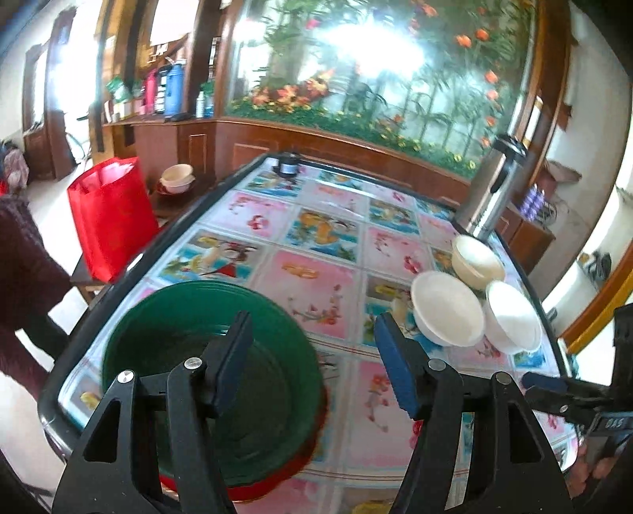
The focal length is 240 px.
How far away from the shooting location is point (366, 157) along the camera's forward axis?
1247 millimetres

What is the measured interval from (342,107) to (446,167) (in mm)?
703

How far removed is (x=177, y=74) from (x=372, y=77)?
1.180m

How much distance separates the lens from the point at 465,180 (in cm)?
122.5

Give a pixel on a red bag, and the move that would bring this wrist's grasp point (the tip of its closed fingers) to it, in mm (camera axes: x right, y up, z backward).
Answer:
(111, 214), offset (-499, 145, -311)

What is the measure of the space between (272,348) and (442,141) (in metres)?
1.478

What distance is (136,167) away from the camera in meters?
0.495

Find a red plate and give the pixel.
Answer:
(253, 490)

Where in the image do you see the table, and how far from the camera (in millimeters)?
(313, 273), 357 millimeters

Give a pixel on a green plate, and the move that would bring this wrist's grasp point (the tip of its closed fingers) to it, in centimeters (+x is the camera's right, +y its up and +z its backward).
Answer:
[190,328], offset (-12.0, -3.4, -8.0)

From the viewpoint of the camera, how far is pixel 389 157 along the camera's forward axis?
122.4cm

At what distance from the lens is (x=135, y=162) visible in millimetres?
495

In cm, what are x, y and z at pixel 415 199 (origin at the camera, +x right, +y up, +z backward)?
(30.7, 17.8, -67.4)

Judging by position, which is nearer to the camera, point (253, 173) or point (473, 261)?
point (473, 261)

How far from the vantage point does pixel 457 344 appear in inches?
9.68

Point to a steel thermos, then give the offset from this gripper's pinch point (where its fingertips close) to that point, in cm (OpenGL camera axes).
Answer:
(495, 190), offset (43.7, 19.9, -32.1)

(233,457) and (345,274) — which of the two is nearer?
(233,457)

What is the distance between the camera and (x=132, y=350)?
155 millimetres

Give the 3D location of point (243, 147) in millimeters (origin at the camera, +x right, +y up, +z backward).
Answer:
(-424, 667, -1317)

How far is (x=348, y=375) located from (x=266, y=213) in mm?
328

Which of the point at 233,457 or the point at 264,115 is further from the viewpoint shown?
the point at 264,115

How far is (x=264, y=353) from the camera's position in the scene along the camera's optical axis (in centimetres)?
23.0
